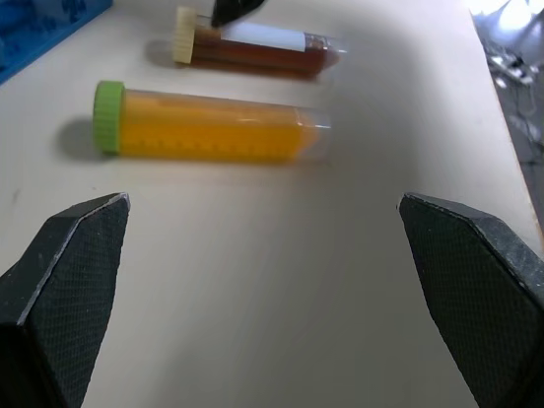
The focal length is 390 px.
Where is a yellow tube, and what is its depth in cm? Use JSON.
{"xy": [148, 124], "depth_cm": 18.4}
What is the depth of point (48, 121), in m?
0.21
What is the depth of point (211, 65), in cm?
26.7
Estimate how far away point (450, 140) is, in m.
0.25
